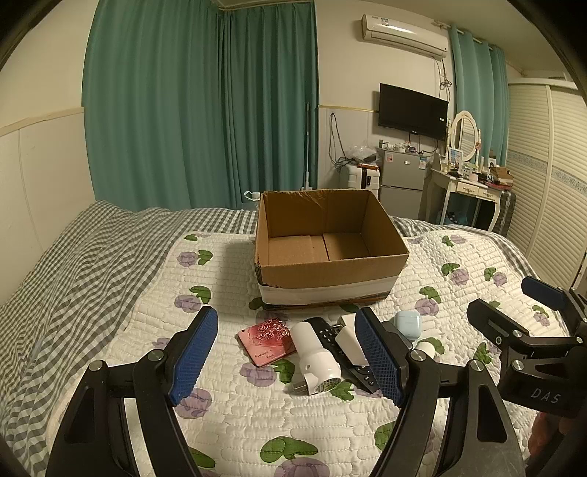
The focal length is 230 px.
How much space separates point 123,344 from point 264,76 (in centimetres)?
236.8

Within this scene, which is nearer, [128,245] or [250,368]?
[250,368]

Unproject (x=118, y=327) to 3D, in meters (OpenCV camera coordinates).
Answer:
(-0.258, 0.119, 0.265)

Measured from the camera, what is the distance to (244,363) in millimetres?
271

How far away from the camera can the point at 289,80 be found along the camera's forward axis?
1741 millimetres

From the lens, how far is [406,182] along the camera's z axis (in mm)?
1633

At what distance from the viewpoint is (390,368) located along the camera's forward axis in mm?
70

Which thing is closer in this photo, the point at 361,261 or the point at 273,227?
the point at 361,261

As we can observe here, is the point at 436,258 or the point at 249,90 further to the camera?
the point at 249,90

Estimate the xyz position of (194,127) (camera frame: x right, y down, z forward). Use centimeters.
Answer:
(-70.5, -96.6, 146.9)

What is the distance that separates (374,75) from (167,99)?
5.898ft

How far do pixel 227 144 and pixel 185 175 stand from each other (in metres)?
0.773

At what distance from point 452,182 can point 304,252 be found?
1.802 metres

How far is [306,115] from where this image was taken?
191.7 cm

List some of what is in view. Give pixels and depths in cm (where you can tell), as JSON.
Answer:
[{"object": "grey checked blanket", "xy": [84, 264]}, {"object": "white cylinder plug", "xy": [316, 360], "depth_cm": 23.7}, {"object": "pink card", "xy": [270, 341], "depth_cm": 30.0}]

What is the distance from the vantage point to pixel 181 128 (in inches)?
52.34

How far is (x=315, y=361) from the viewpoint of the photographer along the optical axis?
0.770 ft

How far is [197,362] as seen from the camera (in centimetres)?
8.4
